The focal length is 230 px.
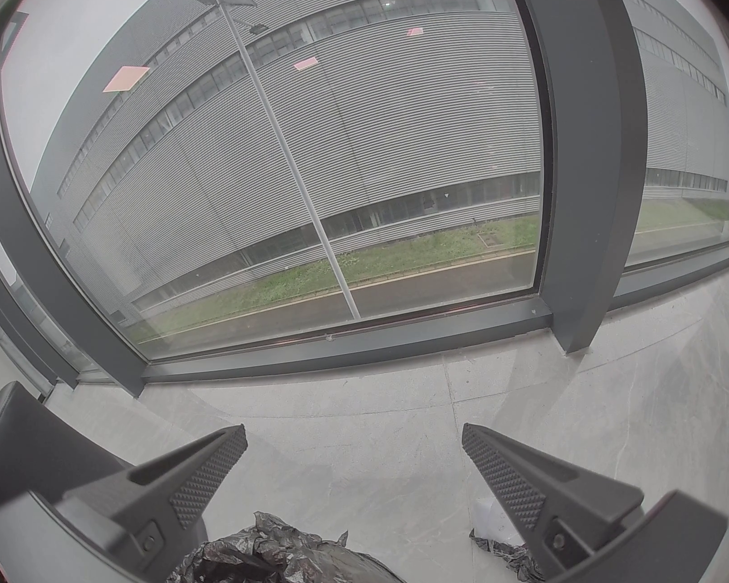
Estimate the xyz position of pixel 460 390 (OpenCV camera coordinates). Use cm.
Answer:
(18.0, 18.0, 39.6)

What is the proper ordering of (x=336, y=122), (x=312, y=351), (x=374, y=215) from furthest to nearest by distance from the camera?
(x=312, y=351), (x=374, y=215), (x=336, y=122)

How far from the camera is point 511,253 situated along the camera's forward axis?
0.431 m

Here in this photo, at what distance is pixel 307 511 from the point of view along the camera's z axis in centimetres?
28.6

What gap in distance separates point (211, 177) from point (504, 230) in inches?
21.86

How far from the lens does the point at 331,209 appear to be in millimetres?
405

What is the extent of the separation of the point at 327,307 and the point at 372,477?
35.8 centimetres

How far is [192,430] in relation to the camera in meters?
0.466

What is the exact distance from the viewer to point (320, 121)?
12.55 inches

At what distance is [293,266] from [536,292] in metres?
0.528

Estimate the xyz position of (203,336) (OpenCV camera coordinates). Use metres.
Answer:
(-0.493, 0.132, 0.614)

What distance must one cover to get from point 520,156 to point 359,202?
0.289 meters

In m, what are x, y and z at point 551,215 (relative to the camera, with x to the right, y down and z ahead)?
(0.339, -0.142, 0.354)

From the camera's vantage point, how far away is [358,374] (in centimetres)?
48.8

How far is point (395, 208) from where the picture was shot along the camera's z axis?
1.318ft

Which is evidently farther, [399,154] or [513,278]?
[513,278]

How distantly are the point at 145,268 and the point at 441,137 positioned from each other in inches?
28.99

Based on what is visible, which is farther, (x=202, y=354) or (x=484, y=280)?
(x=202, y=354)

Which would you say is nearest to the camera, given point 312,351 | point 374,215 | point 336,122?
point 336,122

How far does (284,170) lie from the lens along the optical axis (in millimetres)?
363

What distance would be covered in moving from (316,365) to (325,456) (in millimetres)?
205

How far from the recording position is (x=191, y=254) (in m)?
0.457

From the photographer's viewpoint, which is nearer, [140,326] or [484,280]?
[484,280]
